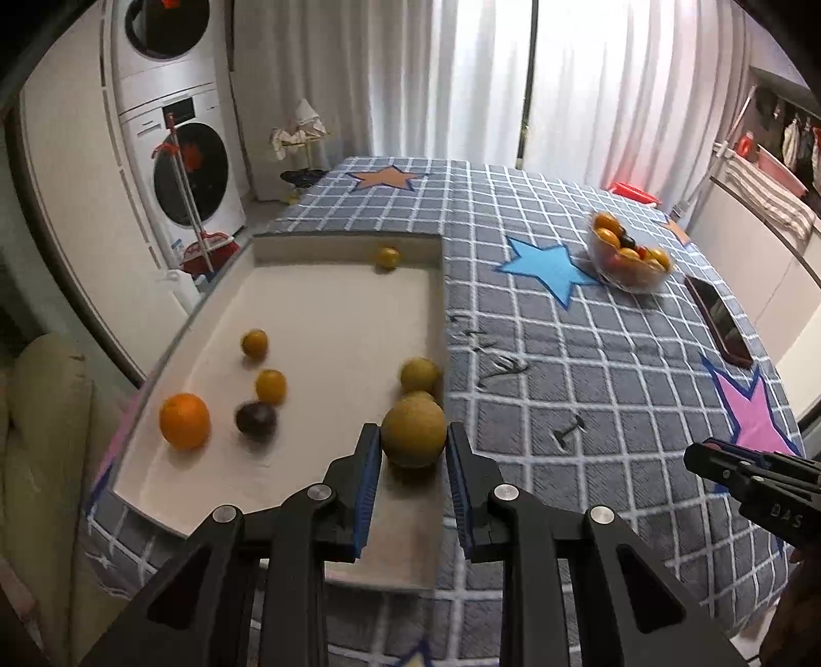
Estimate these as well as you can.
To pick up the yellow-green round fruit seen at (414, 427), how wide is it across?
My estimate is 23 millimeters.
